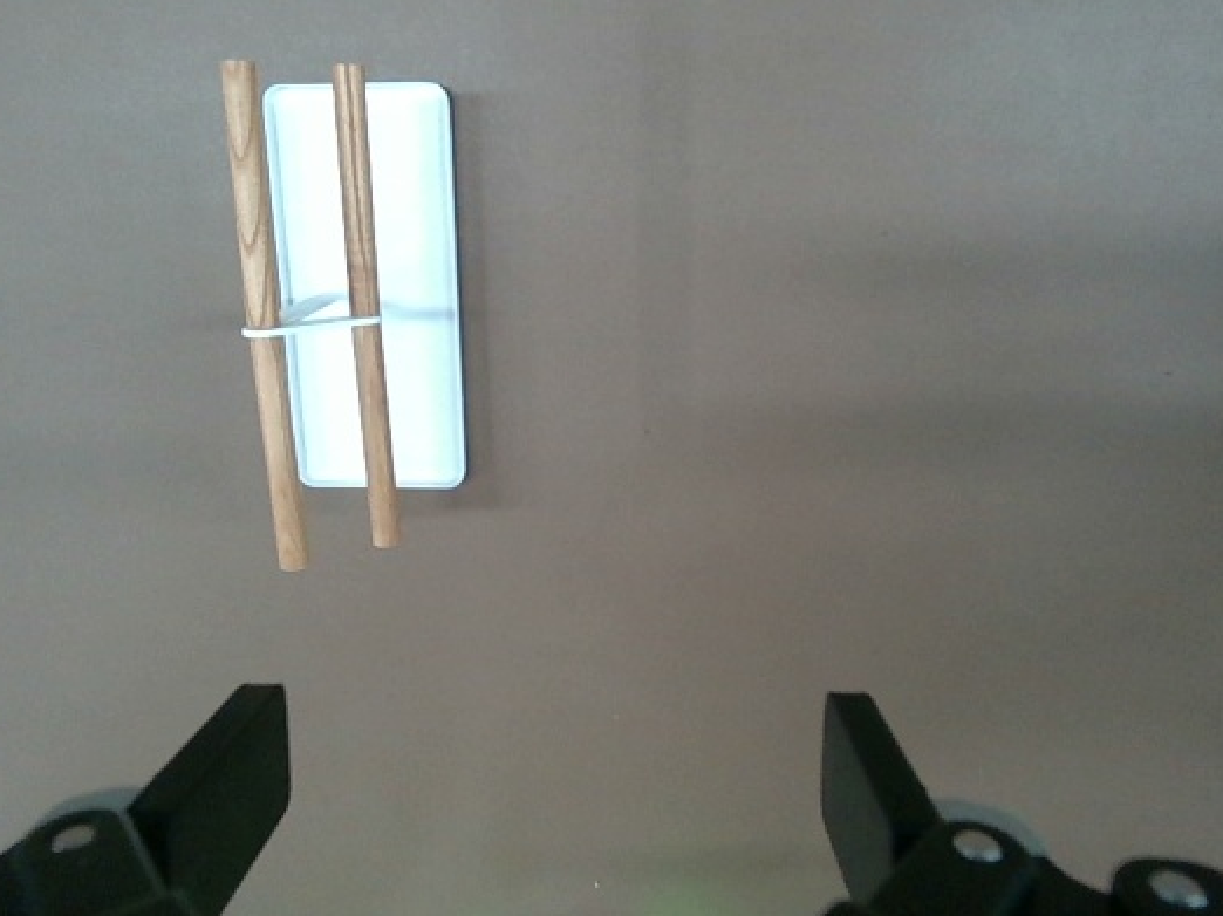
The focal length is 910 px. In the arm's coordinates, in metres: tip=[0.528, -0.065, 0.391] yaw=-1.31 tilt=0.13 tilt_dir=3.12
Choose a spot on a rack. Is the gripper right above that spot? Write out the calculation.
Rack: pixel (411, 272)
Where the gripper would land: (619, 369)
Gap right in the picture ≈ -0.122 m
Gap up in the picture ≈ 0.060 m
Picture right, in the arm's axes = (cos(yaw), sin(yaw)) = (cos(-1.31), sin(-1.31)) = (0.258, -0.966)
Picture up, in the arm's axes = (-sin(yaw), cos(yaw)) = (0.966, 0.258)
Move = gap right × picture right + gap up × picture up = -0.122 × (0.258, -0.966) + 0.060 × (0.966, 0.258) = (0.026, 0.133) m
Goal = tip + move = (0.528, -0.065) + (0.026, 0.133) = (0.554, 0.068) m
Length of the move = √(0.026² + 0.133²) = 0.136 m
Lined up (within 0.02 m)? 0.136 ≥ 0.02, so no
